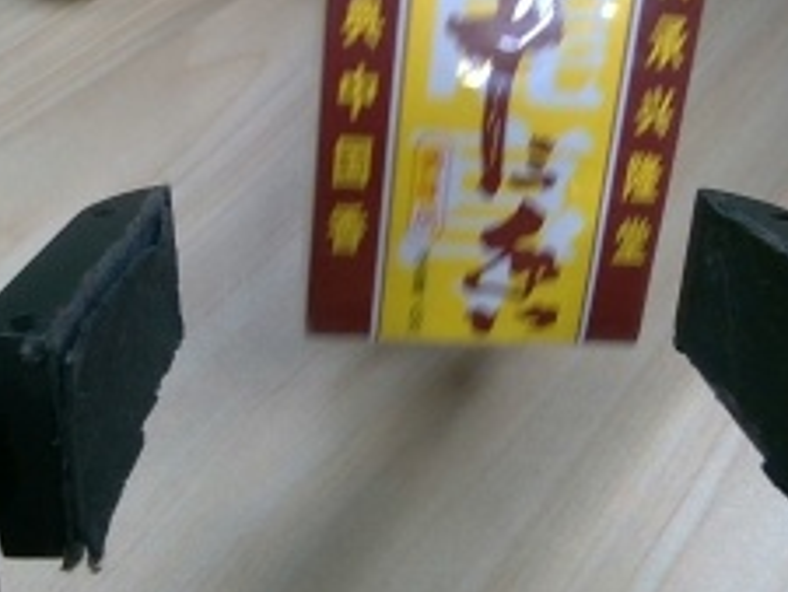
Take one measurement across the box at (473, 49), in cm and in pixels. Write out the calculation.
True size ≈ 5.6 cm
Edge pixels: (323, 39), (690, 64)
Size in the image = √((690 - 323)² + (64 - 39)²) = 368 px
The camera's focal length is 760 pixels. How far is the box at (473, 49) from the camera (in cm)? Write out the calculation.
Depth = focal length × true size / size in the image = 760 × 5.6 / 368 = 11.6 cm
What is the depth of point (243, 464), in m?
0.16
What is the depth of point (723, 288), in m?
0.09
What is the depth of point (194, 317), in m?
0.18
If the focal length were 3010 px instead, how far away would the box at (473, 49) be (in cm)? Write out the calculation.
Depth = focal length × true size / size in the image = 3010 × 5.6 / 368 = 45.8 cm
